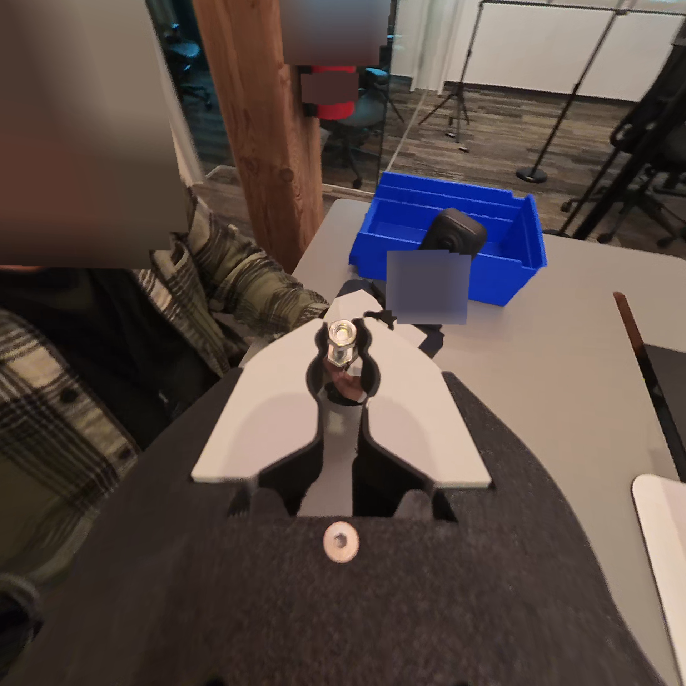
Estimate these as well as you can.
> From the camera's point of view, which is nearer: the white slab @ 660,527 or the silver nut @ 341,331?
the silver nut
> Give me the range from the camera to the blue bin @ 493,274.
45 cm
> In the actual world, the wooden post @ 259,130 is how far from the grey table @ 520,371?
73 cm
